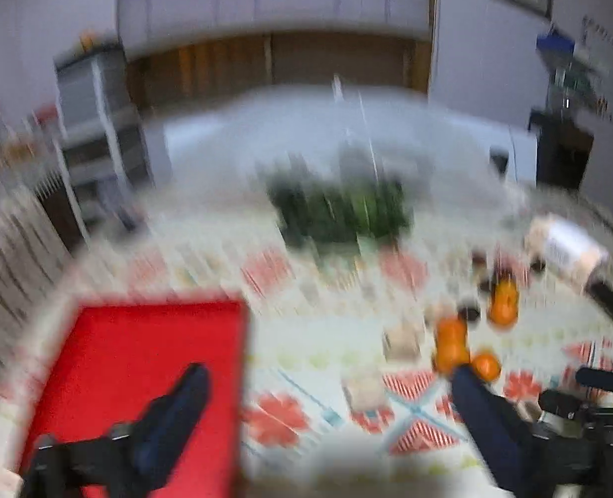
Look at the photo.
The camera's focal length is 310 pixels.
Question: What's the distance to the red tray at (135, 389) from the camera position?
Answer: 9.6 inches

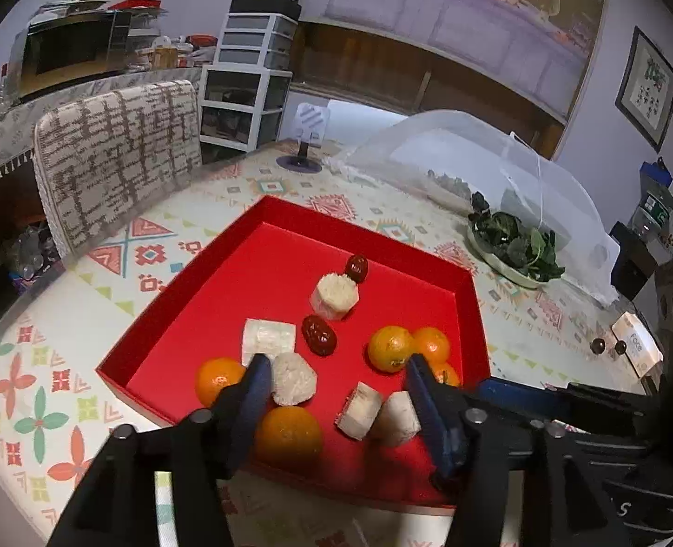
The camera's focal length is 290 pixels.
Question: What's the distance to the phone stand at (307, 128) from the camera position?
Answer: 16.9 inches

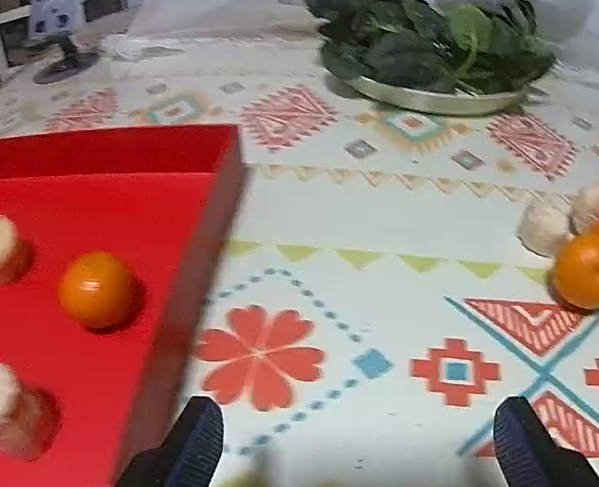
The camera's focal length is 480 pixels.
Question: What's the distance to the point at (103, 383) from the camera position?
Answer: 7.1 inches

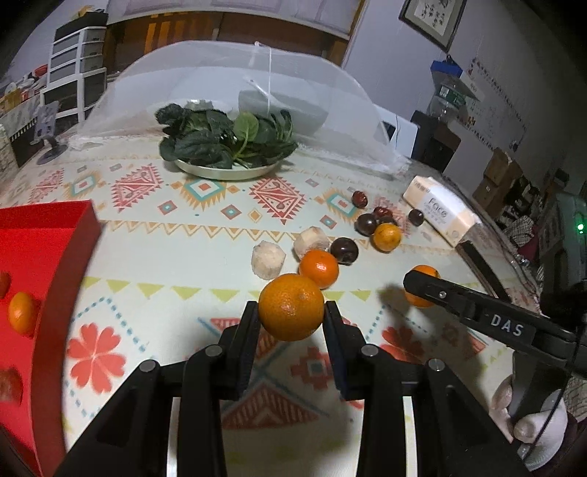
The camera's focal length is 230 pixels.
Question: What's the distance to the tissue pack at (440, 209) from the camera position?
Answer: 12.7 inches

